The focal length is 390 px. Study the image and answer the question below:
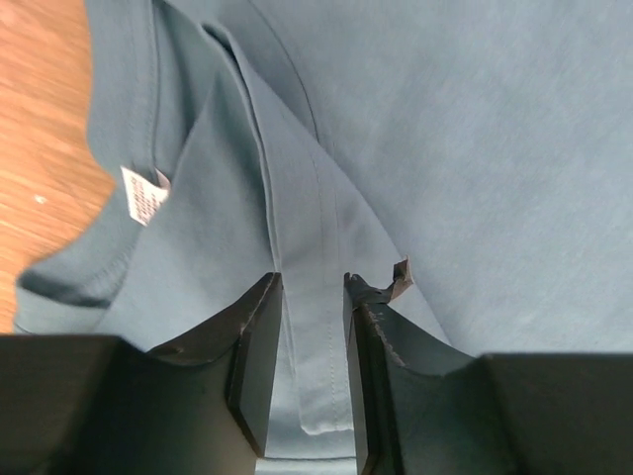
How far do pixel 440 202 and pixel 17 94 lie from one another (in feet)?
0.589

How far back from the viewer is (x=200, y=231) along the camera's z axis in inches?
5.73

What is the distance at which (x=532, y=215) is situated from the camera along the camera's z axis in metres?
0.166

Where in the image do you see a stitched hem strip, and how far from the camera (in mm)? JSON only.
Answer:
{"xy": [321, 327], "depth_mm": 171}

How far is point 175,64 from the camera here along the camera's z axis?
0.140m

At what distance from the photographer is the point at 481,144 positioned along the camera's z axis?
158 mm

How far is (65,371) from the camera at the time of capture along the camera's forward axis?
0.107 feet

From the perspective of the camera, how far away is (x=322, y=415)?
0.600 feet

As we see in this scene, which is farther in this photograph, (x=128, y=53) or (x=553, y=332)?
(x=553, y=332)

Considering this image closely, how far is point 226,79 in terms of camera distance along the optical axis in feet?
0.476

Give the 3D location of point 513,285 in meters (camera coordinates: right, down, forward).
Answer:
(0.090, 0.022, 0.177)

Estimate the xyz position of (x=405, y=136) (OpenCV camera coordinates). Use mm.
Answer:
(35, -41, 157)

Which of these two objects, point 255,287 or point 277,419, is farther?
point 277,419

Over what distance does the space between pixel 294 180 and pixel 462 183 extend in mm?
72

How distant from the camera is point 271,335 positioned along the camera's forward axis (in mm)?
124

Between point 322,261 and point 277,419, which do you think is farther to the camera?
point 277,419

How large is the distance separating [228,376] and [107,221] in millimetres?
129

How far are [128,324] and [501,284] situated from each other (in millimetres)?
171
